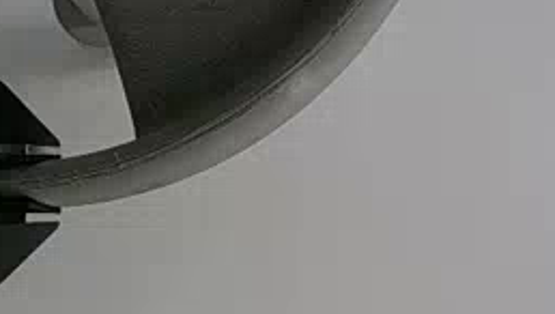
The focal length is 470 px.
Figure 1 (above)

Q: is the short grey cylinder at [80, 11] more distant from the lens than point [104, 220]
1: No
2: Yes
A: 1
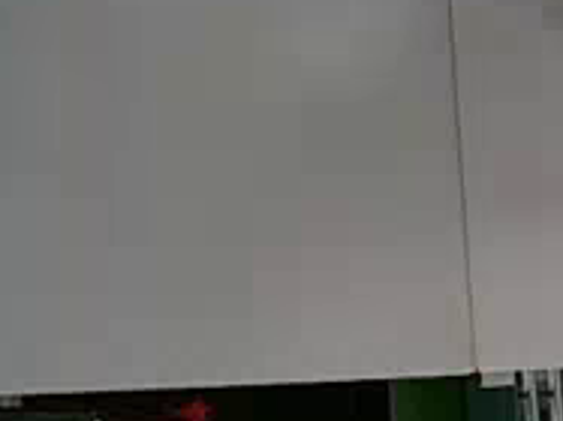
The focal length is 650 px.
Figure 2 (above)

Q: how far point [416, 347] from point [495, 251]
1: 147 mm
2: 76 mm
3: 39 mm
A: 2
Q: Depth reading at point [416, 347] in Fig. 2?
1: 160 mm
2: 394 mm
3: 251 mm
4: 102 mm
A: 2
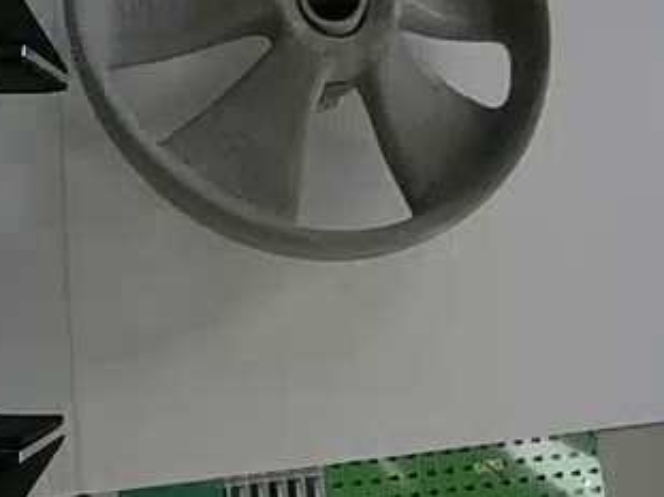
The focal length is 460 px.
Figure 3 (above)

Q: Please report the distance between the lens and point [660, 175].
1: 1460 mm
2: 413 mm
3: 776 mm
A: 2
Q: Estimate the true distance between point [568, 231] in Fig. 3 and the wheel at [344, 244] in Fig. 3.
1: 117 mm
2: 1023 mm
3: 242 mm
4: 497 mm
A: 3
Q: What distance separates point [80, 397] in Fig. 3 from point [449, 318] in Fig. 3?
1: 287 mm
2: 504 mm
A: 1
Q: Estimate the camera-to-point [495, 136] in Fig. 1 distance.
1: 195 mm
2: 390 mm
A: 2
